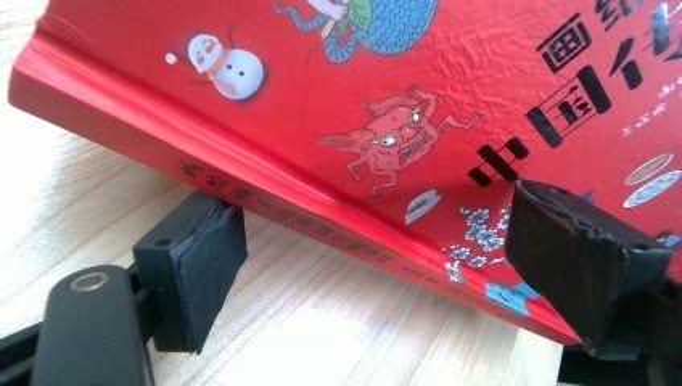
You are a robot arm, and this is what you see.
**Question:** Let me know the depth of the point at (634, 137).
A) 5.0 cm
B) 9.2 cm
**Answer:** B

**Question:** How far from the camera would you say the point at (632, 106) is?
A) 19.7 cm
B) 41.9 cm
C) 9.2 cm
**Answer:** C

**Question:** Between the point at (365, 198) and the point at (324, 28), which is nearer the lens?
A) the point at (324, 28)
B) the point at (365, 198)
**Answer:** A

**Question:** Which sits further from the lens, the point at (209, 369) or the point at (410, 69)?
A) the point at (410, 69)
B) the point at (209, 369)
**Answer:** B

